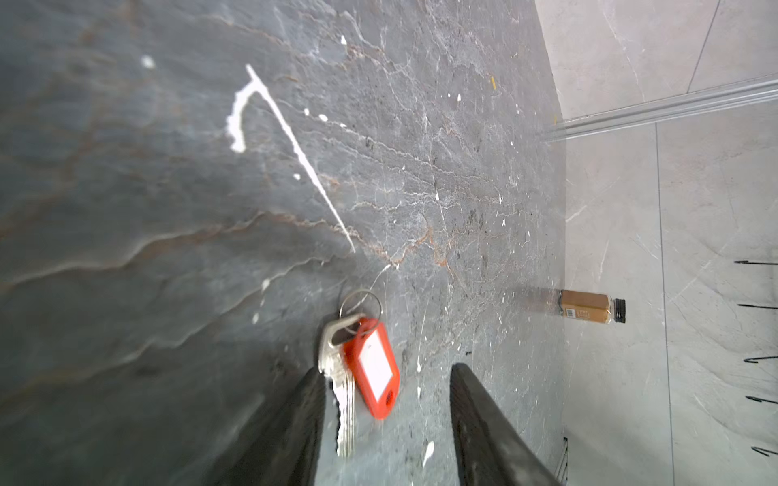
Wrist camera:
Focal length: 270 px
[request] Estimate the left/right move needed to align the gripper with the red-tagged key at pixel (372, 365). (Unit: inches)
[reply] Left by 0.2 inches
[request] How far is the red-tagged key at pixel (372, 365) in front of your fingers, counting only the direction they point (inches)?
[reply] 0.6 inches
